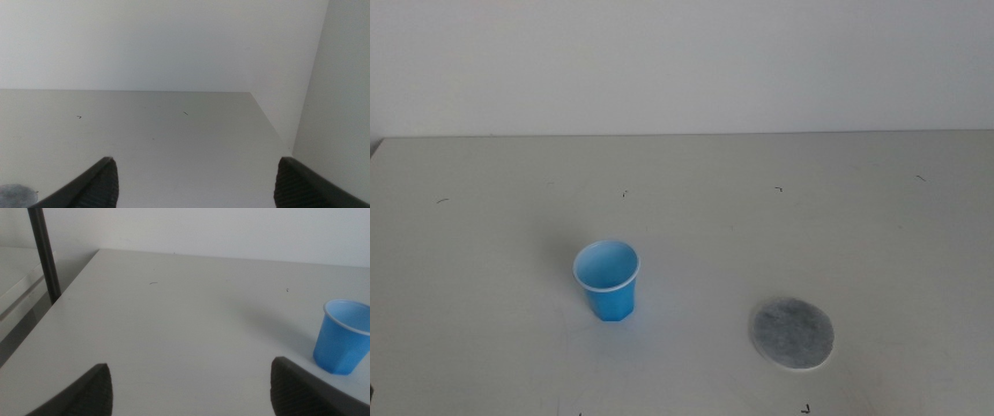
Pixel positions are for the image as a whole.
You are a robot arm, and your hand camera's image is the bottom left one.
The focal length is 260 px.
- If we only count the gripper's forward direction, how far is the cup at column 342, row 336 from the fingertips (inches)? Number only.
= 6.5
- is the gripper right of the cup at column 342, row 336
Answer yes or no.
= No.
